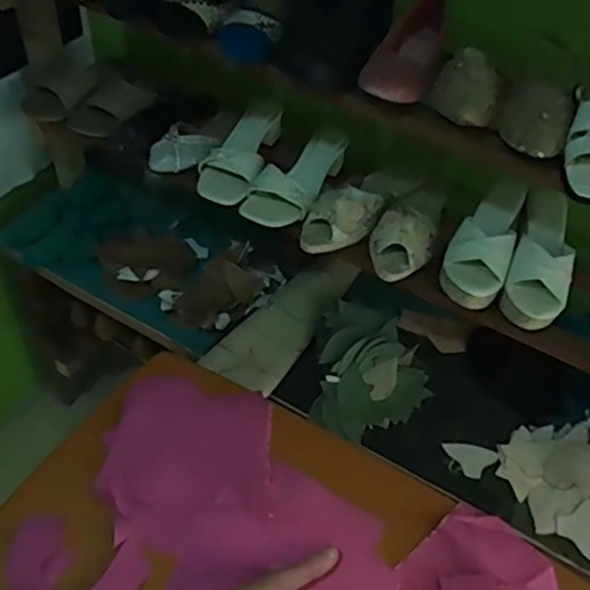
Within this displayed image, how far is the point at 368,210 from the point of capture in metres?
0.91

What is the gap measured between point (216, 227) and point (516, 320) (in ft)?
2.05

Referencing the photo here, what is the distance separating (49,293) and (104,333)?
0.463 ft

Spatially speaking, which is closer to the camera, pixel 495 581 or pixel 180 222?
pixel 495 581

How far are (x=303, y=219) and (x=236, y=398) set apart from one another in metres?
0.28

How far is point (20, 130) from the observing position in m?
1.17

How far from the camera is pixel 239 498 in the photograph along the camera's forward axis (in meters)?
0.80

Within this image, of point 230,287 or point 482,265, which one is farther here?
point 230,287

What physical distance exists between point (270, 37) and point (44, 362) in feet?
3.27

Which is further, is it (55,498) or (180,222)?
(180,222)

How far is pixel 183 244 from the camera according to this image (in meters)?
1.22

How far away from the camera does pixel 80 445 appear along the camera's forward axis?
0.80 m

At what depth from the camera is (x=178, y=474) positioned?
2.642ft

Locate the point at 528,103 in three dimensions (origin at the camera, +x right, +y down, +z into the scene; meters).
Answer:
(0.258, -0.212, 0.732)

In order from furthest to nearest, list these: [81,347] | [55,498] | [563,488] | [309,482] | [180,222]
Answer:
[81,347]
[180,222]
[563,488]
[309,482]
[55,498]

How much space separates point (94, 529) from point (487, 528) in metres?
0.49

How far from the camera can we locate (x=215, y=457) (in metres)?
0.82

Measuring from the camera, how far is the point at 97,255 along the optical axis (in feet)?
3.86

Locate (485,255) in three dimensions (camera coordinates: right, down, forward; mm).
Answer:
(248, -52, 852)

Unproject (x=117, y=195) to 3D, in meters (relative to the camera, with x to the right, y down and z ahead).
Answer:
(-0.360, -0.201, 1.270)

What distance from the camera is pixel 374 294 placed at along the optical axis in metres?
1.22

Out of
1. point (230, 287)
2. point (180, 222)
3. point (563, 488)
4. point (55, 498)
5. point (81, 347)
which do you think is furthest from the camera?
point (81, 347)

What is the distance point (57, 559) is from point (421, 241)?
2.027 ft
